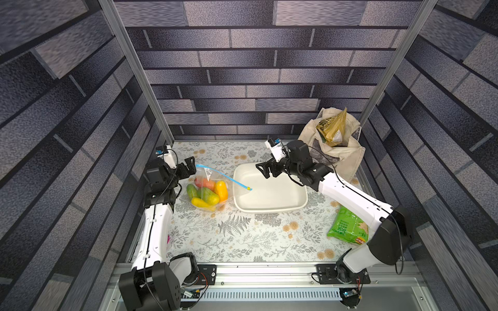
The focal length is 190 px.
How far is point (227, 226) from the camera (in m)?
0.88
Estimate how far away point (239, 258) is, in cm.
79.8
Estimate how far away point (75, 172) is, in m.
0.59
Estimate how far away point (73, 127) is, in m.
0.58
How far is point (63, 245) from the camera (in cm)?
55.3
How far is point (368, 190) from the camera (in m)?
1.06
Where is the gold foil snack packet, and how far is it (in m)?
(330, 129), 0.948 m
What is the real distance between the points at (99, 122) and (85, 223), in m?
0.35
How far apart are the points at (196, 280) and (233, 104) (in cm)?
86.2
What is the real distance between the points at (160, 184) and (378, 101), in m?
1.12
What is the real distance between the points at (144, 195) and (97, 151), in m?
0.38
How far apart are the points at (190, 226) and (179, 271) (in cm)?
33.8
